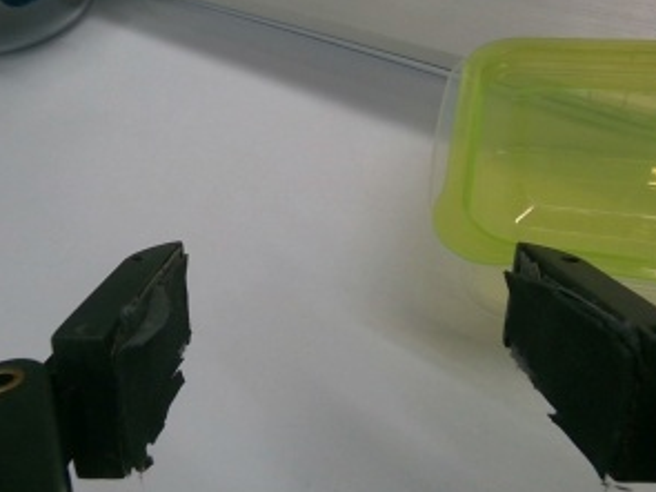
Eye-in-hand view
- estimated depth of the spot at pixel (316, 7): 30.7 centimeters.
- estimated depth of the spot at pixel (310, 234): 21.8 centimeters.
- estimated depth of the spot at pixel (601, 81): 19.6 centimeters.
- estimated depth of the spot at pixel (170, 292): 8.7 centimeters.
- estimated depth of the spot at pixel (150, 470): 16.4 centimeters.
- estimated depth of the spot at pixel (227, 246): 21.9 centimeters.
- estimated depth of the spot at pixel (130, 379): 6.9 centimeters.
- the spot at pixel (170, 292) to the spot at pixel (150, 470) dist: 10.9 centimeters.
